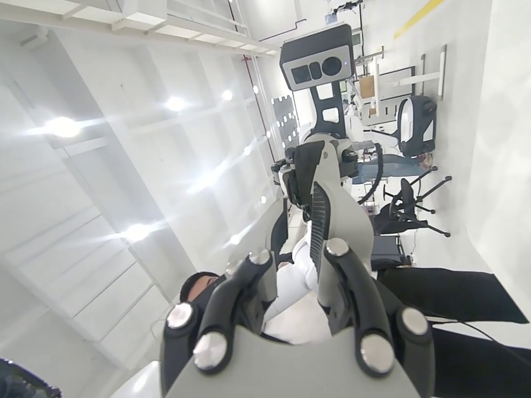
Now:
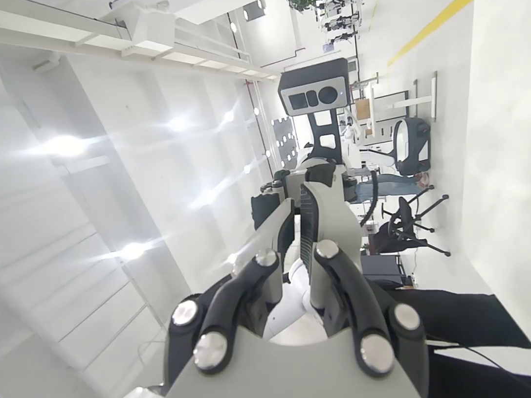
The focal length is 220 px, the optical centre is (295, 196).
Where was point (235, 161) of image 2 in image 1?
[235, 142]
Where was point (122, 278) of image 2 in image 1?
[129, 258]
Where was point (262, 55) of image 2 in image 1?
[261, 27]
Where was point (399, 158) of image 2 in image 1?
[403, 138]
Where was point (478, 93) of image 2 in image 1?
[493, 70]
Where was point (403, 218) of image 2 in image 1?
[405, 200]
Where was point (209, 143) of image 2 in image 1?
[207, 124]
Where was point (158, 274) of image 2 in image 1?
[164, 254]
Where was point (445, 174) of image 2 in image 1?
[449, 155]
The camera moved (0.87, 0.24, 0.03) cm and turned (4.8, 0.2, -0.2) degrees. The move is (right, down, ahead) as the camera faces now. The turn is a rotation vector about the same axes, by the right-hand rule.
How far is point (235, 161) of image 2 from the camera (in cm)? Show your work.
In image 1: (235, 142)
Lens distortion: small
With the camera's turn undone = (235, 142) rotated by (-4.8, -0.2, 0.2) degrees = (235, 161)
Parallax in x = 235 - 235 = 0 px, too small to triangulate
Depth ≈ 608.6 cm
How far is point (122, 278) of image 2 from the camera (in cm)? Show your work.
In image 1: (129, 258)
Lens distortion: small
With the camera's turn undone = (129, 258) rotated by (-4.8, -0.2, 0.2) degrees = (123, 278)
Parallax in x = 123 - 122 = 1 px, too small to triangulate
Depth ≈ 402.9 cm
